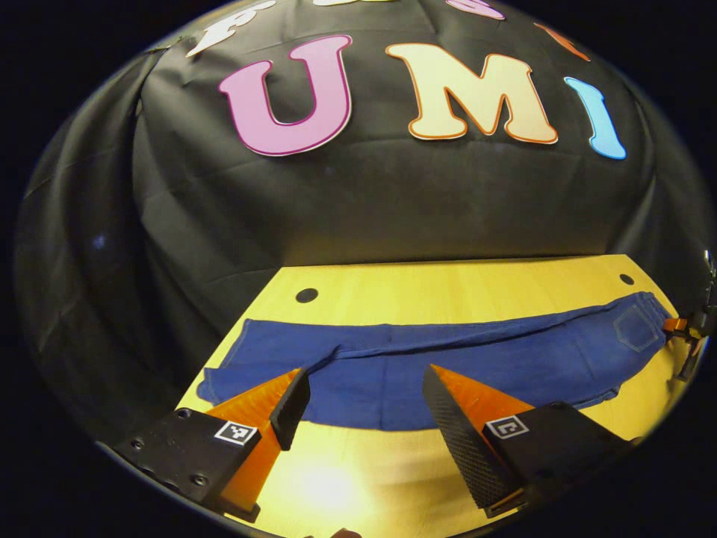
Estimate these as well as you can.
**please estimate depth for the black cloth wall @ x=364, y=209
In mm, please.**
It's about 493 mm away.

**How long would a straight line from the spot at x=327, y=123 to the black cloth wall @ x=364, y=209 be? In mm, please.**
It comes to 220 mm.

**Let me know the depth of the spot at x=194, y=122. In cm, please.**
Approximately 36.8 cm.

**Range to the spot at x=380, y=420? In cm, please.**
It's 24.0 cm away.

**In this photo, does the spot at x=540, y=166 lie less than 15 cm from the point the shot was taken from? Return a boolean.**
false

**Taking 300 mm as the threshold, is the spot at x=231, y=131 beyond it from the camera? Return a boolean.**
true

